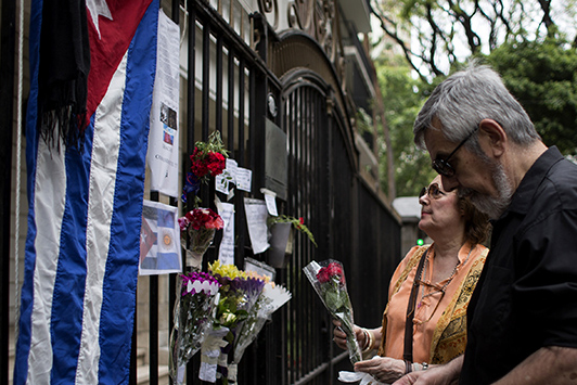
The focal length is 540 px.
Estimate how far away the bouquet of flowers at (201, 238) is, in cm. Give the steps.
Endpoints: (199, 207), (199, 269)
Real span ≈ 27.5 cm
Apparent span = 269 - 207 = 62 px
Distance from the camera = focal length · real span / apparent span = 540 · 27.5 / 62 = 239.5 cm
